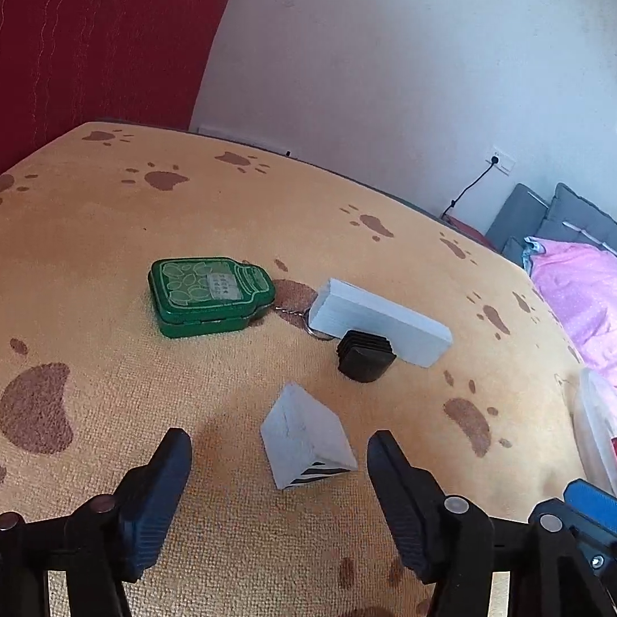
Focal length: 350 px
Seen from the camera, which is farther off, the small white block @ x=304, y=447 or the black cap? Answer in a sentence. That's the black cap.
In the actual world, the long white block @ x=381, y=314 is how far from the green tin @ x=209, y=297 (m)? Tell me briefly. Close to 0.095 meters.
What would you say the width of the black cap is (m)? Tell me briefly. Close to 0.030 meters.
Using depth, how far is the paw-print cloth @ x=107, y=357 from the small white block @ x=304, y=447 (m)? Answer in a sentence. My estimate is 0.098 meters.
